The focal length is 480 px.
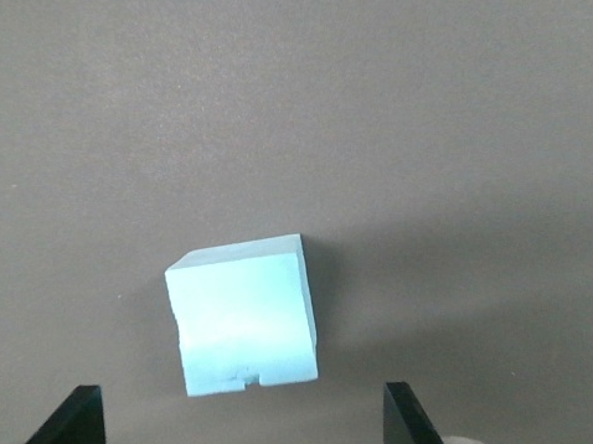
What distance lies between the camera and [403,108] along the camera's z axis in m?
0.257

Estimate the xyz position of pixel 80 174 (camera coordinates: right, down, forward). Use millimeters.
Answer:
(-120, -27, 262)

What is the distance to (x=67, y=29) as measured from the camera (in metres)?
0.256

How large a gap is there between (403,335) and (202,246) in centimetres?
12.2

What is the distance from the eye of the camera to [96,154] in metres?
0.261

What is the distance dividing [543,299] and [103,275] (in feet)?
0.799

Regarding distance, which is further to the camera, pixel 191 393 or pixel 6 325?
pixel 6 325

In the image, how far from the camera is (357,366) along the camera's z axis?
0.269 m

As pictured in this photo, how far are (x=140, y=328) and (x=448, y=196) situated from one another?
18.5cm

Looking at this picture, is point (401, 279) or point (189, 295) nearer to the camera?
point (189, 295)

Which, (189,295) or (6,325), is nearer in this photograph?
(189,295)

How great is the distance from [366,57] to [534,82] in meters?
0.088

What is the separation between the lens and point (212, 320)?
21.3 centimetres

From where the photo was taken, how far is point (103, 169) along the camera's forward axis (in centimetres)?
26.2

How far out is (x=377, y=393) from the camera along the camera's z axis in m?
0.270

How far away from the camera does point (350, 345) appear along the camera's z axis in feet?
0.878

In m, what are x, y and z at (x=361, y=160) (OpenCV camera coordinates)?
(0.034, -0.033, 0.260)

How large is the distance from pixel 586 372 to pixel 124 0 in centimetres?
32.2

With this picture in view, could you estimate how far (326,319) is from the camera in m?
0.267

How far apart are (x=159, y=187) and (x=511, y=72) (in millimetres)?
196

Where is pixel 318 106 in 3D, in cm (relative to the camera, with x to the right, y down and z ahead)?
(1.1, -6.1, 25.8)
